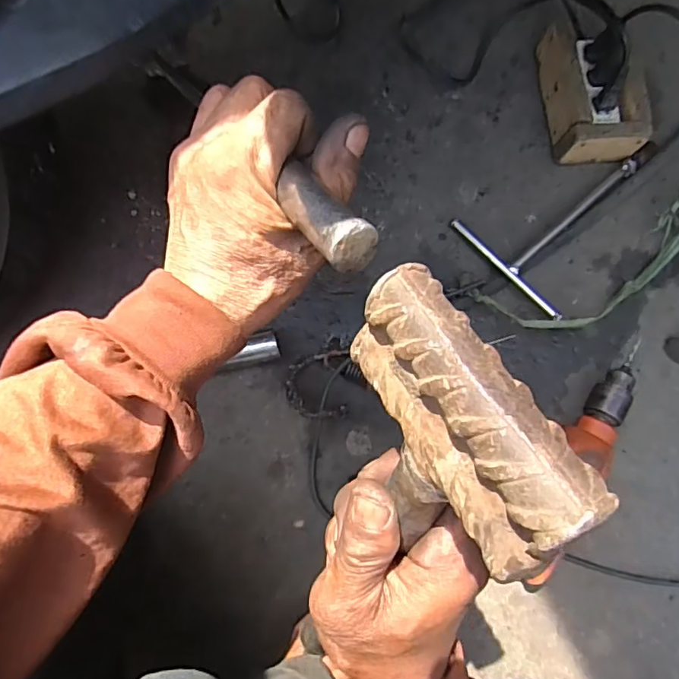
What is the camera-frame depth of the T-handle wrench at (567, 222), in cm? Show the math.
Opposite edges: (451, 229), (657, 148)
True size across the line of sight ≈ 24.9 cm
Apparent size = √((657 - 451)² + (229 - 148)²) = 221 px
Focal length ≈ 530 px
Depth = focal length × true size / apparent size = 530 × 24.9 / 221 = 59.7 cm
